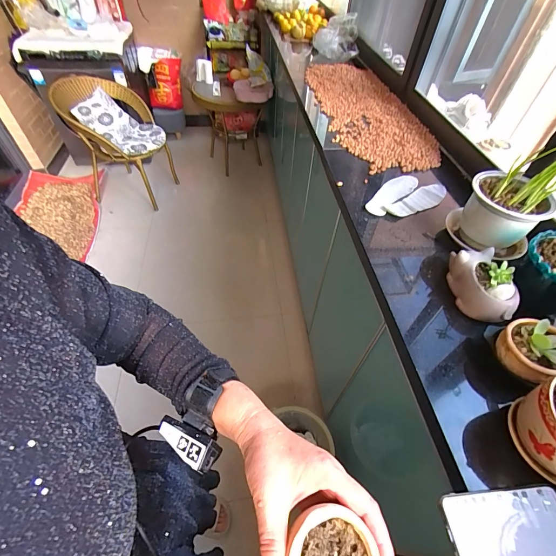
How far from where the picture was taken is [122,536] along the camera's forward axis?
201mm

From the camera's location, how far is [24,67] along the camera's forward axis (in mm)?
1647

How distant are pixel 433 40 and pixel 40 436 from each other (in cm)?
149.5

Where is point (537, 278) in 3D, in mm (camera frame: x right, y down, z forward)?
(449, 0, 527)

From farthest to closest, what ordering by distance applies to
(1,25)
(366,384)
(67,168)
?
(67,168), (1,25), (366,384)

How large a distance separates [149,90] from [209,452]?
2.521 metres

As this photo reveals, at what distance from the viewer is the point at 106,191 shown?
1.979 m

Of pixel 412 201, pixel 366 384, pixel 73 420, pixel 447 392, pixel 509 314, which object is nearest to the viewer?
pixel 73 420

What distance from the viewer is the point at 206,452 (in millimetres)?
302

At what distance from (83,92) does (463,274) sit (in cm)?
205.3

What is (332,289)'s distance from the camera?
1493 mm

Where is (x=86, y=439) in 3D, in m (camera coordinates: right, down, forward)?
(-0.127, 0.107, 0.202)

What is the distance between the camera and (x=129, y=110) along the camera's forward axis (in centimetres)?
177.9

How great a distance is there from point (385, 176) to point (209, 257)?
1.634m

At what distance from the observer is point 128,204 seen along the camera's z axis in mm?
2013

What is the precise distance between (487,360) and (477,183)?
0.351 metres

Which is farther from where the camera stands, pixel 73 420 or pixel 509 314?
pixel 509 314

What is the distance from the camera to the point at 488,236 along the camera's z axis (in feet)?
2.067

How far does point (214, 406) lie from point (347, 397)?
1014 mm

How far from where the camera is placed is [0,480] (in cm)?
15.6

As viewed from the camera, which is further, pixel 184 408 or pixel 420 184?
pixel 420 184

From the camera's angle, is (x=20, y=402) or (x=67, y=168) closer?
(x=20, y=402)

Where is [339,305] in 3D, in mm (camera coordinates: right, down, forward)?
(300, 136, 1494)
